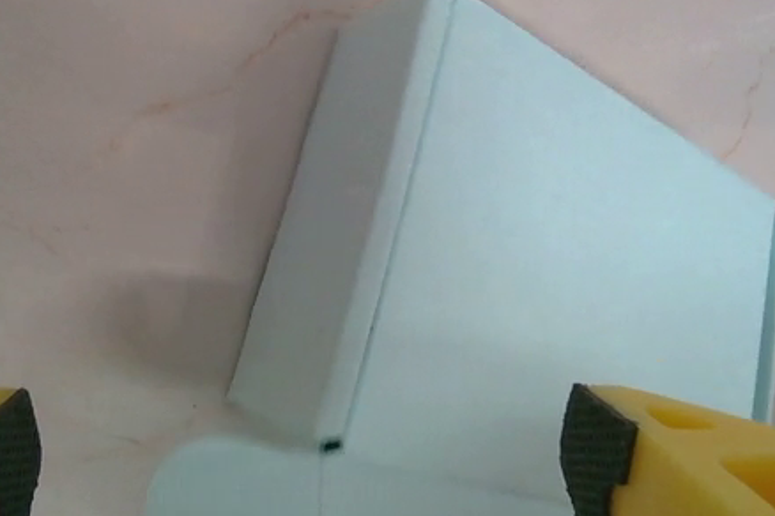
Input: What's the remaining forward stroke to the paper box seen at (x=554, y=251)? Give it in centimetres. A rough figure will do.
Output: 7
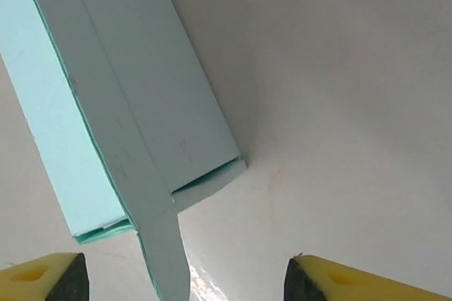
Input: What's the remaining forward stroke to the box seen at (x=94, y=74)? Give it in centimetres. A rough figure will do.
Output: 7
